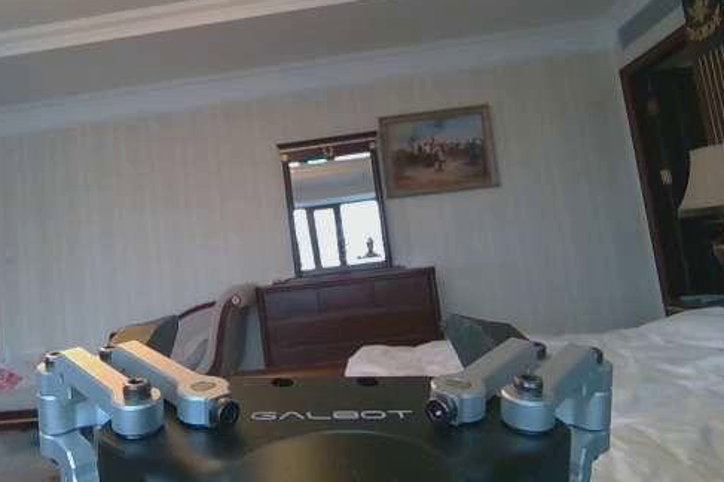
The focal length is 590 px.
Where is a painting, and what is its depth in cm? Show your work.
Position in the image: (439, 149)
Opposite edges: (382, 158), (492, 145)
Size in the image = √((492 - 382)² + (158 - 145)²) = 111 px
True size ≈ 81.4 cm
Distance from the camera = focal length × true size / size in the image = 590 × 81.4 / 111 = 432.7 cm
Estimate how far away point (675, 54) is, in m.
3.731
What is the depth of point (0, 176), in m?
4.478
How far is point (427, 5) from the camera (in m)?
3.669
